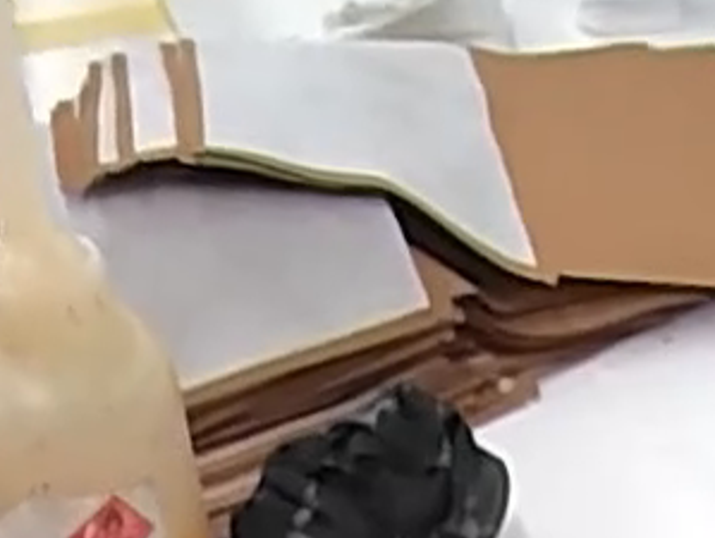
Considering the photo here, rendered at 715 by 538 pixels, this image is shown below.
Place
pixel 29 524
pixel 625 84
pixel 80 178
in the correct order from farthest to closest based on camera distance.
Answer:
pixel 625 84 → pixel 80 178 → pixel 29 524

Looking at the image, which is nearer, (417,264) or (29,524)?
(29,524)

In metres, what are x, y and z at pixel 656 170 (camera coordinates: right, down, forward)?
(0.127, -0.042, 0.706)

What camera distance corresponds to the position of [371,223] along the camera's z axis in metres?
0.478

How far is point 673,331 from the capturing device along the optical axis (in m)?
0.507

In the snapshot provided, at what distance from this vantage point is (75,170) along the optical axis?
0.467 meters

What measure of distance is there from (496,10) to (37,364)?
40.7cm

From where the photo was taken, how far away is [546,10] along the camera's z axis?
0.756 metres

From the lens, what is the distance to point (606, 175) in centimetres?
71.8

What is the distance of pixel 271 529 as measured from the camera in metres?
0.389

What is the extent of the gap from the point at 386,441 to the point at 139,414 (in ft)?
0.224

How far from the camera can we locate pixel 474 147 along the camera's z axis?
562 millimetres

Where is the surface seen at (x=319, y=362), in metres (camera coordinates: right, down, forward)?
(-0.011, 0.027, 0.472)

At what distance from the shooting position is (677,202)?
0.719m

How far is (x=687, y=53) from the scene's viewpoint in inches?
26.79

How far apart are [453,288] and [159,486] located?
0.499 ft

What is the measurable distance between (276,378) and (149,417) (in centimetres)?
11.3

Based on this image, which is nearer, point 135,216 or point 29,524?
point 29,524

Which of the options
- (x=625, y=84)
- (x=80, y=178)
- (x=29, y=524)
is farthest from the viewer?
(x=625, y=84)

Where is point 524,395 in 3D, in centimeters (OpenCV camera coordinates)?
(5.0, 3.8, 49.6)

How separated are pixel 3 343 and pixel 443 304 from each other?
0.170 metres

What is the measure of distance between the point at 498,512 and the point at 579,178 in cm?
32.9

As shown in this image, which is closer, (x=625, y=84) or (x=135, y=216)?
(x=135, y=216)
